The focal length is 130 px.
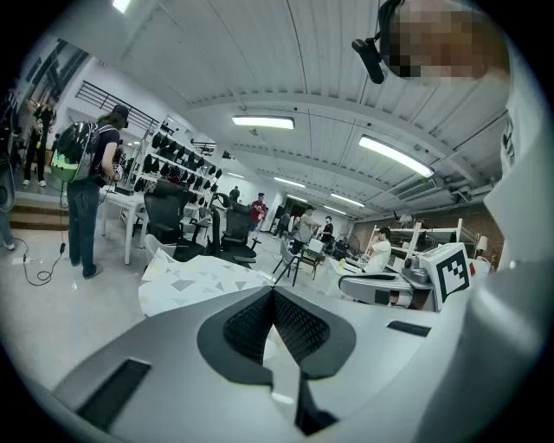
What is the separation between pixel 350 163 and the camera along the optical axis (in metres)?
2.630

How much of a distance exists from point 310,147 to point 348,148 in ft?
2.727

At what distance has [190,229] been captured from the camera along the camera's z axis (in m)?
1.588

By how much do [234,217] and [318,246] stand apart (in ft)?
6.480

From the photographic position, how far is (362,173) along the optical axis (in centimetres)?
280.3

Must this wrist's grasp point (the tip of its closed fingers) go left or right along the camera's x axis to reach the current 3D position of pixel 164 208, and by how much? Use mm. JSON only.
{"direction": "left", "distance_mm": 1294}

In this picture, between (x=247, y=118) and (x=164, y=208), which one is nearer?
(x=164, y=208)

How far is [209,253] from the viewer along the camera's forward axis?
122.7 cm

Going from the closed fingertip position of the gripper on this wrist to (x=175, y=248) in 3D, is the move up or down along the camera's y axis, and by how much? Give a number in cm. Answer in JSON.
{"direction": "down", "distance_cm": 19.5}

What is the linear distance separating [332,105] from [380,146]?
2.660 feet

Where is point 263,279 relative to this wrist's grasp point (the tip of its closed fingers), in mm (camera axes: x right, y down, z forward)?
(-87, 352, 715)

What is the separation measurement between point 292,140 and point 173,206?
2.593 meters

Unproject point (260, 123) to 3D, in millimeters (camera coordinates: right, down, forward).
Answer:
(-233, -1542, 1849)

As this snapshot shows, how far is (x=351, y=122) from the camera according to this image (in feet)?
5.118

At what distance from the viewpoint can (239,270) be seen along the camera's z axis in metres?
0.811

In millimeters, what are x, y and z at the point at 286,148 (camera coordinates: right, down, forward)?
(269, -1767, 3076)

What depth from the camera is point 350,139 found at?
6.337ft

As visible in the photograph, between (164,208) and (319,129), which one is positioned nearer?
(164,208)

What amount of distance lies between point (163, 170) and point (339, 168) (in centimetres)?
380.1

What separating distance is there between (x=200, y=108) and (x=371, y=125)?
3.000 m

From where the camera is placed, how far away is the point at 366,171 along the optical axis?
2.642 metres

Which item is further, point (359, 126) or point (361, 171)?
point (361, 171)

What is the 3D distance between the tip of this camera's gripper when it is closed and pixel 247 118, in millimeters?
2414

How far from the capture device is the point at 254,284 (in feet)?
2.364

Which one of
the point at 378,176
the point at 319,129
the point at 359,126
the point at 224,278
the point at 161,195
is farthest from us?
the point at 378,176

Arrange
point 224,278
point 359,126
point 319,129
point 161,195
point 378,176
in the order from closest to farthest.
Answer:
point 224,278
point 161,195
point 359,126
point 319,129
point 378,176

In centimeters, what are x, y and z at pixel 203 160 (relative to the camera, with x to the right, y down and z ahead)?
(-155.9, -126.3, 252.4)
